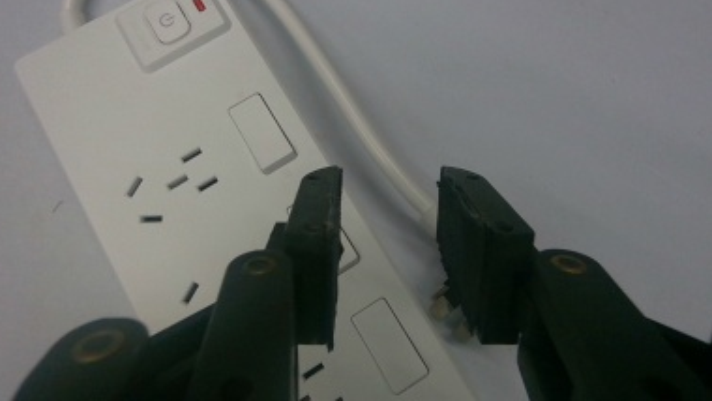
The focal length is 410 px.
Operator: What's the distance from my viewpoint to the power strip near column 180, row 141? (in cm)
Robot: ~15.1 centimetres
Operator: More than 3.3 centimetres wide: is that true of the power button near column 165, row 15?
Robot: no
